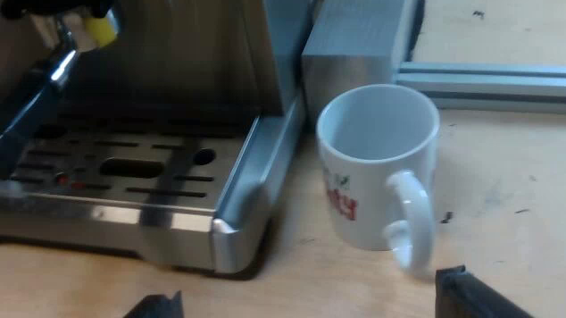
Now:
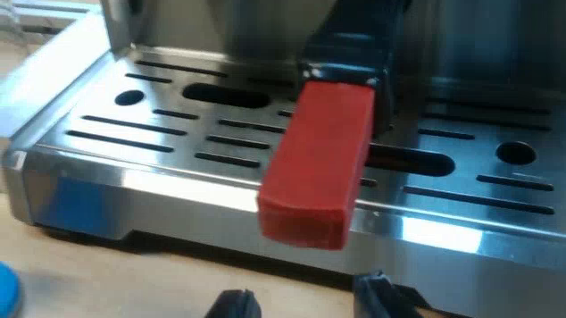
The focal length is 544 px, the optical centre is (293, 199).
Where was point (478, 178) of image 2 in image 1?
[174, 177]
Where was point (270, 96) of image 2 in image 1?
[66, 128]
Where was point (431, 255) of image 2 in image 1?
[135, 229]
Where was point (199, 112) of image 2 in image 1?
hidden
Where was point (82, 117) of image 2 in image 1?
out of view
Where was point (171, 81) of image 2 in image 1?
hidden
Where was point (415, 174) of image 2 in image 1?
[137, 178]
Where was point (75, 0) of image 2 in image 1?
out of view
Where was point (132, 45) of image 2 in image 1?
out of view
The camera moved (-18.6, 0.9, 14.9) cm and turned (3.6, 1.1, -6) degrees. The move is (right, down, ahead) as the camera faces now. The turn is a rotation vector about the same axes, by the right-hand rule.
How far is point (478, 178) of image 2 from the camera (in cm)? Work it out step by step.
In image 1: (174, 177)
Lens distortion: small
With the camera's turn undone = (174, 177) rotated by (-3.6, -1.1, 6) degrees = (164, 198)
Shift in x = 164 − 478 = -314 px
Pixels from centre = 164 − 293 = -129 px
Depth = (focal length × move right − pixels from centre × move ahead) ÷ shift = (544 × (-18.6) − (-129) × 14.9) ÷ (-314) = (-10118.4 − (-1922.1)) ÷ (-314) = -8196.3 ÷ (-314) = 26.1 cm
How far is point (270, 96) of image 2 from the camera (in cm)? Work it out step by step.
In image 1: (66, 128)
Lens distortion: small
With the camera's turn undone = (66, 128) rotated by (-3.6, -1.1, 6) degrees = (62, 138)
Shift in x = 62 − 270 = -208 px
Pixels from centre = 62 − 293 = -231 px
Depth = (focal length × move right − pixels from centre × move ahead) ÷ shift = (544 × (-18.6) − (-231) × 14.9) ÷ (-208) = (-10118.4 − (-3441.9)) ÷ (-208) = -6676.5 ÷ (-208) = 32.1 cm
